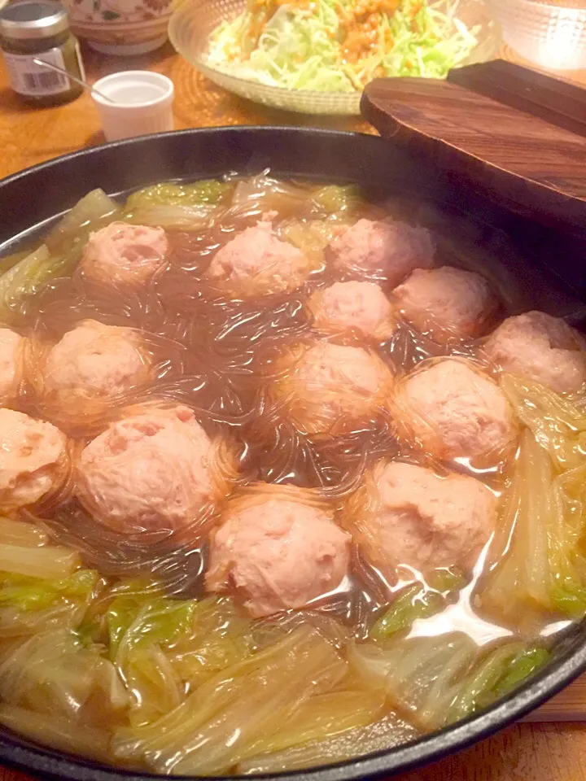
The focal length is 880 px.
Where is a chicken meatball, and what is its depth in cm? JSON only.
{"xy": [151, 473], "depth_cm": 26.3}
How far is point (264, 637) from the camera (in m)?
0.248
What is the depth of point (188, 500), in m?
0.266
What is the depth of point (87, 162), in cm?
35.0
